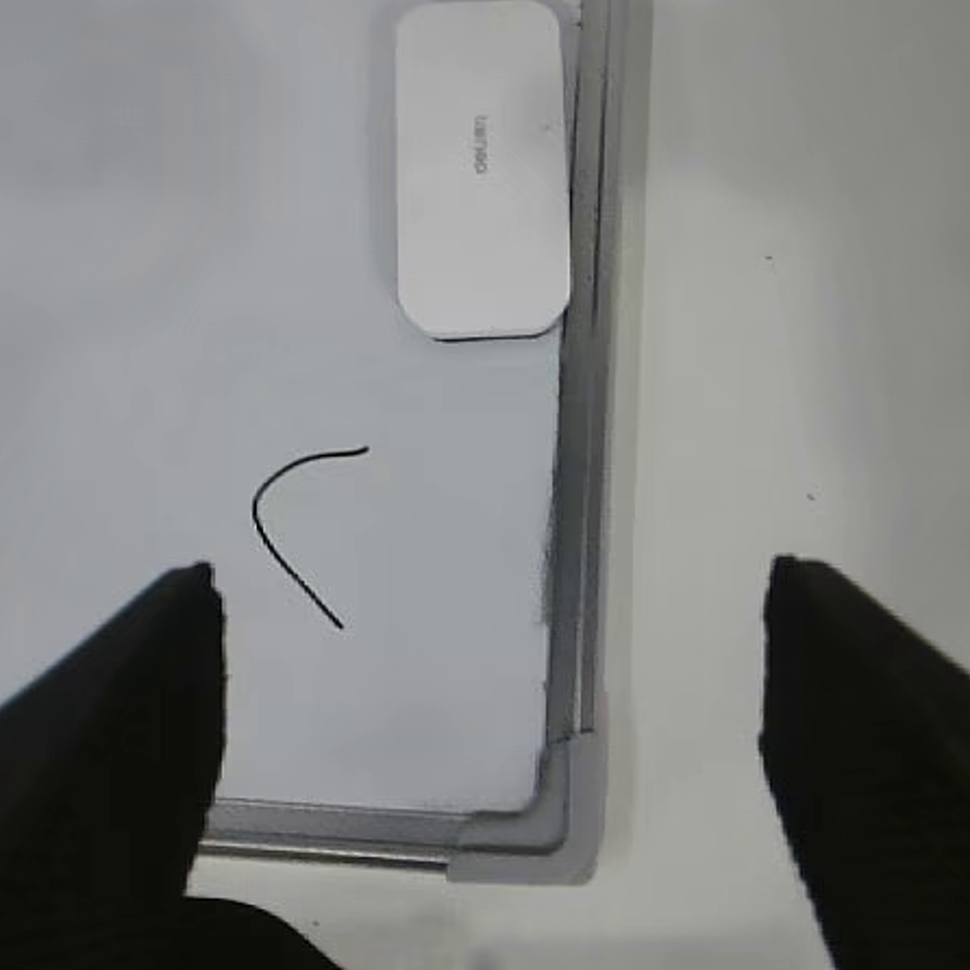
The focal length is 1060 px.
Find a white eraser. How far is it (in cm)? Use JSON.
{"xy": [481, 79], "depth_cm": 38.8}
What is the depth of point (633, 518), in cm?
38.8
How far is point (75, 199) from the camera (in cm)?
41.7
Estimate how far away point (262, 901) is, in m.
0.36
